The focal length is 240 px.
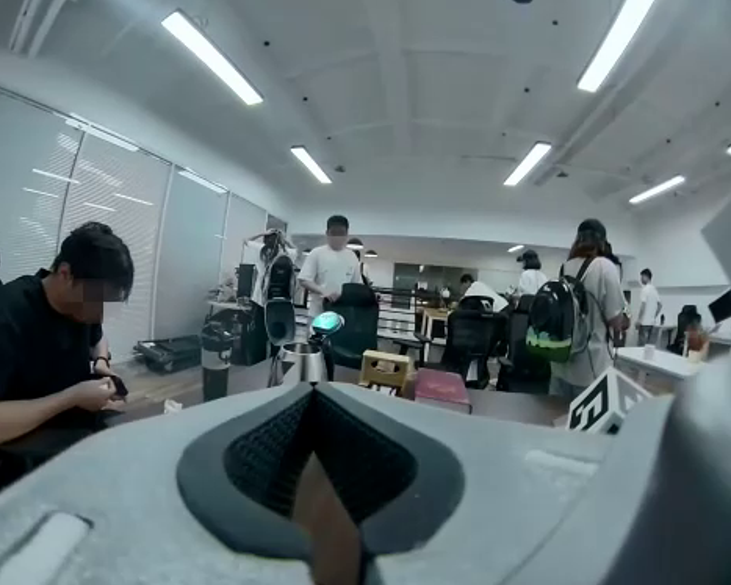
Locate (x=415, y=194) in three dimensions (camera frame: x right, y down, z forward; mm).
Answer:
(1070, -1967, 4628)

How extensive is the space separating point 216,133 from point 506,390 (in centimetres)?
452.2

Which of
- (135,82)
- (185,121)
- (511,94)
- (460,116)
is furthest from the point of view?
(460,116)

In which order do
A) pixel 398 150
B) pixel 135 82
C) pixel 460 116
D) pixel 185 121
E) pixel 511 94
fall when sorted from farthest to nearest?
pixel 398 150 > pixel 460 116 > pixel 511 94 > pixel 185 121 > pixel 135 82

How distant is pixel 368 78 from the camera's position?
245.1 cm

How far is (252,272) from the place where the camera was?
249.8cm

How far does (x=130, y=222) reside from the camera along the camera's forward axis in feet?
5.39

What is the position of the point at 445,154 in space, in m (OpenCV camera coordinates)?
(1.644, -2.630, 4.162)

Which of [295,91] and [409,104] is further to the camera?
[409,104]

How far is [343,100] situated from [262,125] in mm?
1387

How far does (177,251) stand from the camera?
7.605 ft

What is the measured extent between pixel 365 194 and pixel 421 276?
2094mm

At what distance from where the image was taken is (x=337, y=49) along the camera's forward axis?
1.94 metres

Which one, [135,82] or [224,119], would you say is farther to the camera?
[224,119]

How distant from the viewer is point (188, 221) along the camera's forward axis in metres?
2.42

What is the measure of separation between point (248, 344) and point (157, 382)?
98.5 centimetres

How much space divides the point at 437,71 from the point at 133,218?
4015mm

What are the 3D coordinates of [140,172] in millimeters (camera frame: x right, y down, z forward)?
(-2362, -1266, 1615)

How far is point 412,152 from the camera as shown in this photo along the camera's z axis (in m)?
4.21

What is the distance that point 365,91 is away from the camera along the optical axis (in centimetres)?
269.1

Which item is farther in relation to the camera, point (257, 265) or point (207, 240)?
point (207, 240)

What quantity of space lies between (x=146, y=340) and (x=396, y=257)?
4.69 m

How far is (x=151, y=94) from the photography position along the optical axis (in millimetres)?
1401
